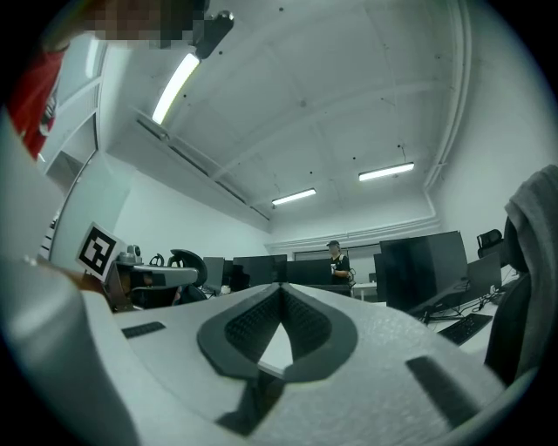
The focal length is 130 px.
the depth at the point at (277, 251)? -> 4.61 m.
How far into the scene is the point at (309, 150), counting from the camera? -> 2.58 m.
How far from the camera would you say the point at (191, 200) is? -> 2.84 m.
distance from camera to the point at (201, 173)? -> 3.08 m.
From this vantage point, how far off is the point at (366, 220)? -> 3.29 m.
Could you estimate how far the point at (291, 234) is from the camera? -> 4.58 m.
